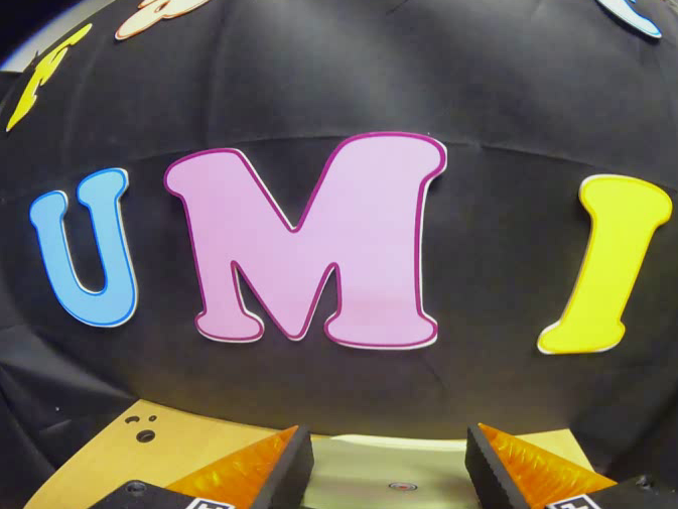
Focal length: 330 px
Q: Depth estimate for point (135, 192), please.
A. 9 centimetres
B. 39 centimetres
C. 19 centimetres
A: B
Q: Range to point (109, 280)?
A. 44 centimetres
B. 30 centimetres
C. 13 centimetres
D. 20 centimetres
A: A
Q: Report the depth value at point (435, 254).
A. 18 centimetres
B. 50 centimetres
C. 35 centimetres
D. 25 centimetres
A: C
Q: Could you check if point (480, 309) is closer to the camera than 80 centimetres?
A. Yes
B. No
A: A
